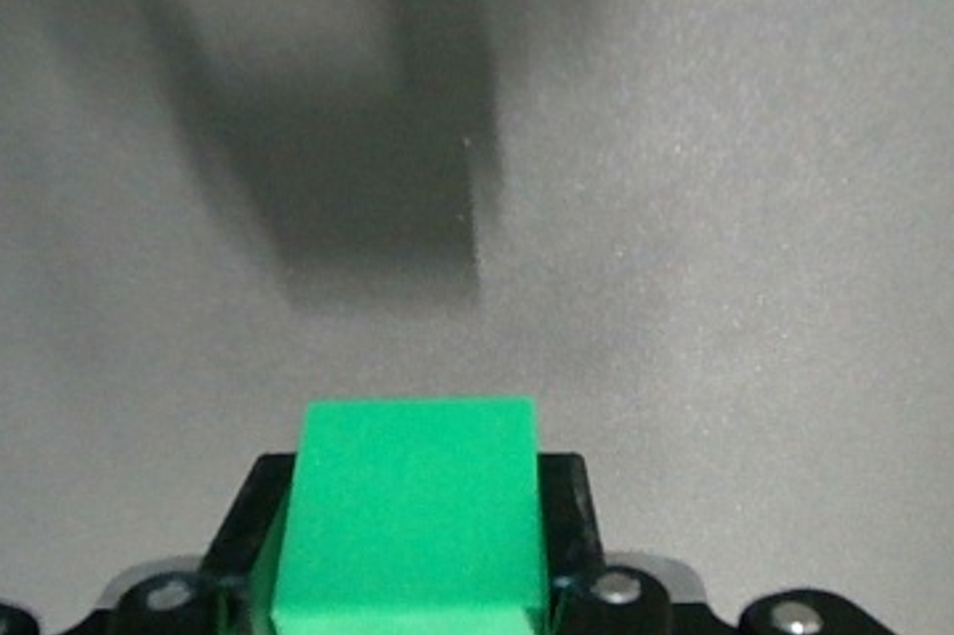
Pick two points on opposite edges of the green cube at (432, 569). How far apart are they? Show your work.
Actual size: about 3.3 cm
Opposite edges: (279, 572), (542, 568)
Apparent size = sqrt((542 - 279)^2 + (572 - 568)^2) = 263 px
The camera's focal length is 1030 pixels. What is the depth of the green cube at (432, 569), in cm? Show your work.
Depth = focal length * actual size / apparent size = 1030 * 3.3 / 263 = 12.9 cm
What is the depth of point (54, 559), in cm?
23.8
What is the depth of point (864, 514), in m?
0.228
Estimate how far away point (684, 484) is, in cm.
22.3
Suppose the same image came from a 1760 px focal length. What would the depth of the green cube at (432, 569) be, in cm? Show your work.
Depth = focal length * actual size / apparent size = 1760 * 3.3 / 263 = 22.1 cm
